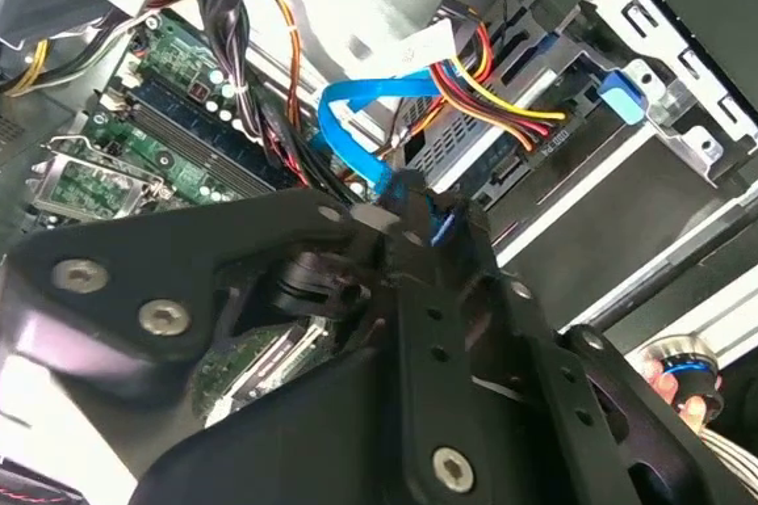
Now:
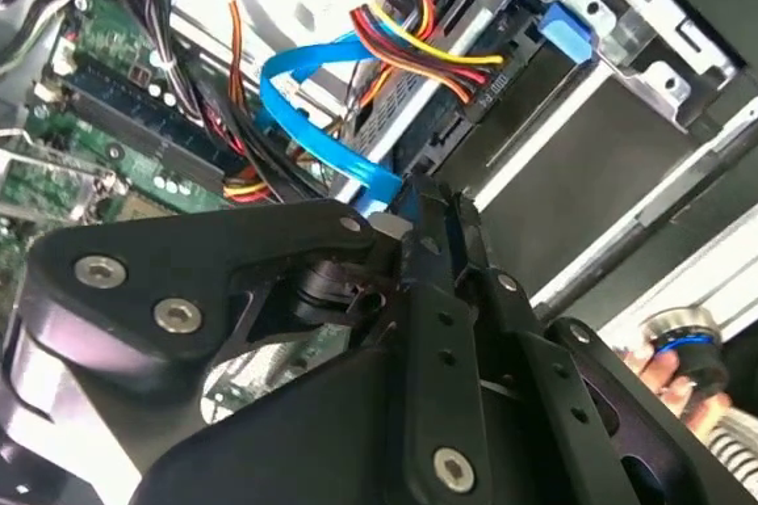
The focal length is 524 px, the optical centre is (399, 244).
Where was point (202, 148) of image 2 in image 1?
[251, 162]
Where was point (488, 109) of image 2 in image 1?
[548, 158]
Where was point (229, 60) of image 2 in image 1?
[286, 85]
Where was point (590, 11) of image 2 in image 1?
[644, 81]
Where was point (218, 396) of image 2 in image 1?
[235, 397]
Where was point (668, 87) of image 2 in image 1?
[703, 147]
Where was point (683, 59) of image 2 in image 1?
[720, 126]
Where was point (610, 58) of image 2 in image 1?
[654, 119]
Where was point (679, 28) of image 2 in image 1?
[721, 102]
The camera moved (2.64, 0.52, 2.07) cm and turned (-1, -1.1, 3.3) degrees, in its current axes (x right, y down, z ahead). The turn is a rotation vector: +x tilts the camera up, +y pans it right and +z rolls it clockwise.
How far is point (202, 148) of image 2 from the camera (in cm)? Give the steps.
In image 1: (251, 162)
Lens distortion: small
Without the rotation = (251, 162) rotated by (1, 1.1, -3.3) degrees = (257, 161)
Shift in x = 257 - 202 = 55 px
Pixels from centre = 257 - 399 = -142 px
Depth = (focal length * move right - pixels from centre * move ahead) / shift = (524 * 2.64 - (-142) * 2.07) / 55 = (1383.36 - (-293.94)) / 55 = 1677.3 / 55 = 30.5 cm
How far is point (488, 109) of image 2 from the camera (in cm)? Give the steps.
In image 1: (548, 158)
Lens distortion: small
Without the rotation = (548, 158) rotated by (1, 1.1, -3.3) degrees = (554, 139)
Shift in x = 554 - 488 = 66 px
Pixels from centre = 554 - 399 = 155 px
Depth = (focal length * move right - pixels from centre * move ahead) / shift = (524 * 2.64 - 155 * 2.07) / 66 = (1383.36 - 320.85) / 66 = 1062.51 / 66 = 16.1 cm
